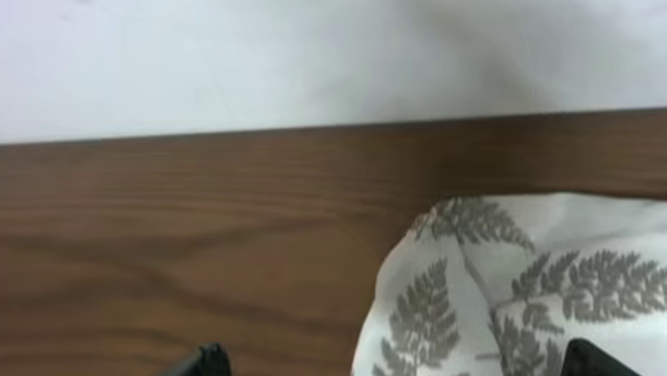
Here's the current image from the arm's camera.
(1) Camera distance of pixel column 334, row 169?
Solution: 31.3 centimeters
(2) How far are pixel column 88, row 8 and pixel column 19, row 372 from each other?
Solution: 23.0 centimeters
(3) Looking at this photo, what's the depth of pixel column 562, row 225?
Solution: 24.9 centimeters
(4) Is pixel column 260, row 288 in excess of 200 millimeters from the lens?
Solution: yes
